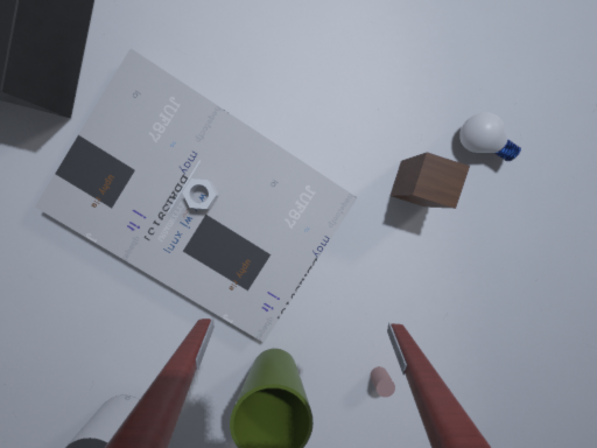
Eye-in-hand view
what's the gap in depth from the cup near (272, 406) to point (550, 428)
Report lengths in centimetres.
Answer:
4.5 cm
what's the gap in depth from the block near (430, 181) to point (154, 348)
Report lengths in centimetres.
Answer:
5.6 cm
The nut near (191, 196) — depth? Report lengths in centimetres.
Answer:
28.1 cm
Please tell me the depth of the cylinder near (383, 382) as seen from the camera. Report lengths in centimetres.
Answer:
30.6 cm
